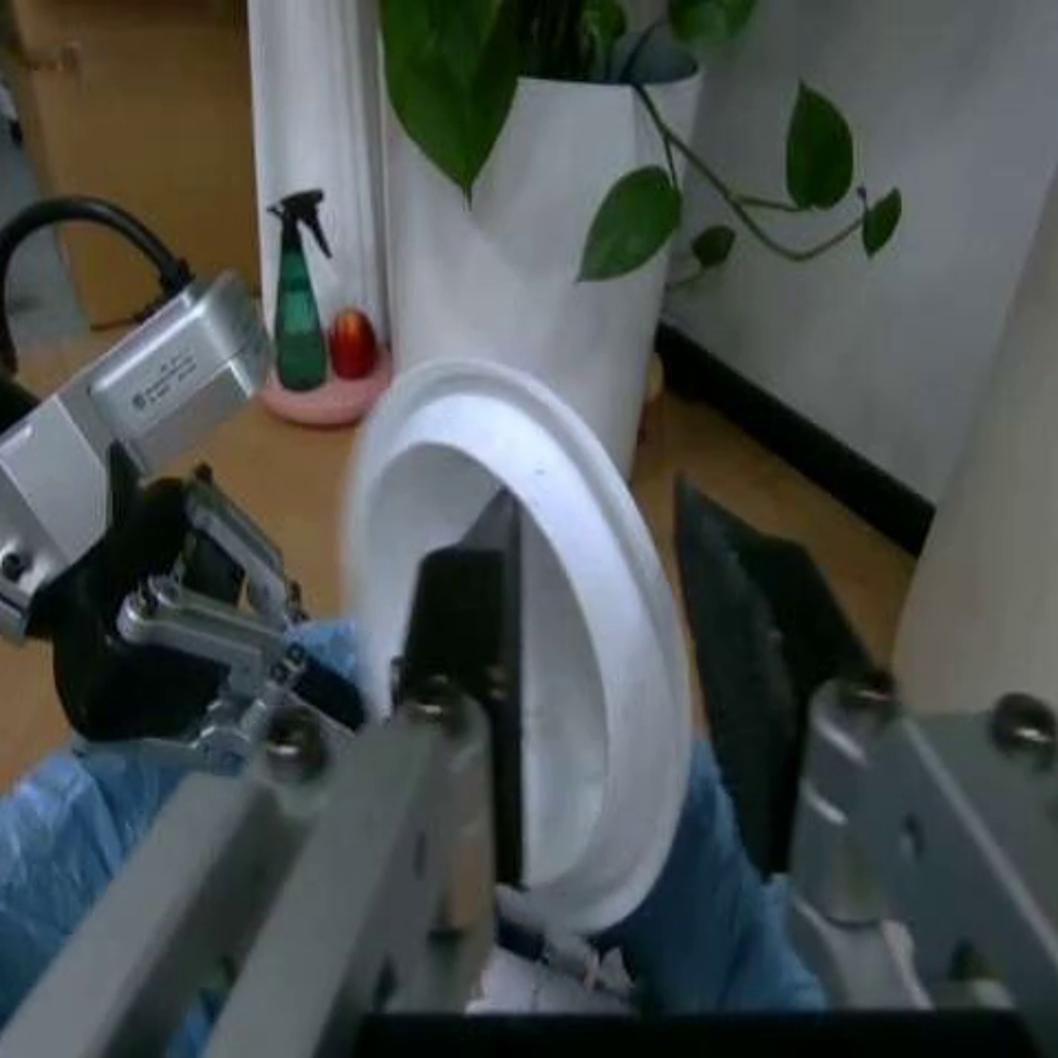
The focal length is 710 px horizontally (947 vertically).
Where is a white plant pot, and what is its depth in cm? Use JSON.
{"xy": [483, 287], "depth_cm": 78.6}
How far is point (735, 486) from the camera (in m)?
1.06
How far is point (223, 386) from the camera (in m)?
0.21
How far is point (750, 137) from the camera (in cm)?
104.7
